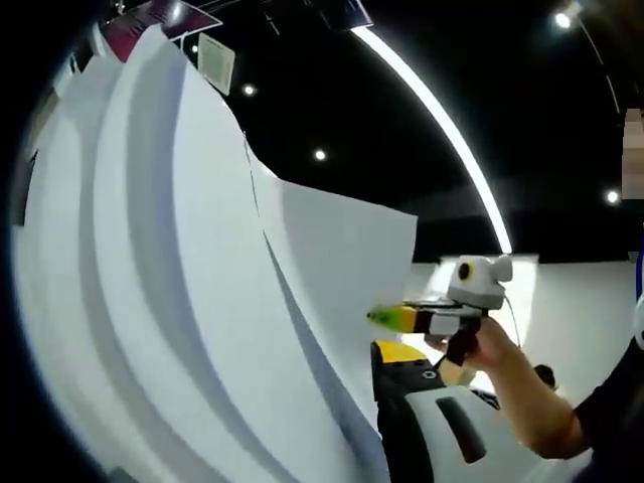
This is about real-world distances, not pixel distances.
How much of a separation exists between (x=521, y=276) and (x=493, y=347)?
9.450ft

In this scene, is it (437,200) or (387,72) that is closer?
(387,72)

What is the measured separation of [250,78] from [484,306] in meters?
3.28

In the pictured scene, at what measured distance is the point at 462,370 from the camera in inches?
47.01

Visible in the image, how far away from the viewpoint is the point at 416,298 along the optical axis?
3.18 m

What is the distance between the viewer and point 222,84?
2033 mm

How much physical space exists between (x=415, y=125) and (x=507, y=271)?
221.1 cm

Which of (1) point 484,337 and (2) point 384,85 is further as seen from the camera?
(2) point 384,85

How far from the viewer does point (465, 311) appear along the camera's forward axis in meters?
0.20

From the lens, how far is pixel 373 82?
166.5 cm

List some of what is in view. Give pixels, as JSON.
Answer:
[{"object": "papers", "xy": [201, 302]}]

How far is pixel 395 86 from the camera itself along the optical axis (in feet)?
5.27

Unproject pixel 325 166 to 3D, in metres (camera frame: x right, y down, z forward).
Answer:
(-0.233, -1.174, 3.135)

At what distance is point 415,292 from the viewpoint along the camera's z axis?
3272mm

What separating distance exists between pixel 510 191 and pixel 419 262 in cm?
216.3

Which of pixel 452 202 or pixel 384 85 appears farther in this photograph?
pixel 452 202

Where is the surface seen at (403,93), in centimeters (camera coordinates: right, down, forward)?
(61.4, -147.1, 164.7)

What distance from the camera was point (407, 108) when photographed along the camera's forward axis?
1.78 metres
